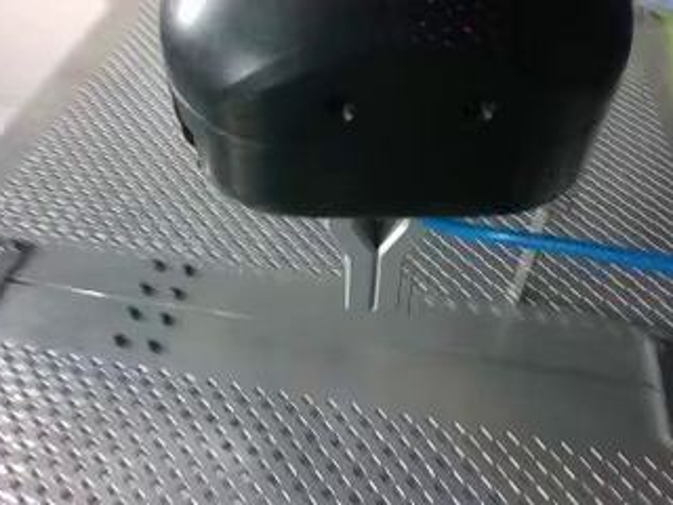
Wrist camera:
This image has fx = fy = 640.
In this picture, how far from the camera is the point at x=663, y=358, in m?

0.54 meters

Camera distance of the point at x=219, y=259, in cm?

62 centimeters

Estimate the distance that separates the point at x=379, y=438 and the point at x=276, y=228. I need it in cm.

25 centimeters

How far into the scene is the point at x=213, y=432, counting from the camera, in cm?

48 centimeters

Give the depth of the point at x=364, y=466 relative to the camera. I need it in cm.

47 centimeters

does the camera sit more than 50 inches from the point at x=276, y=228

No

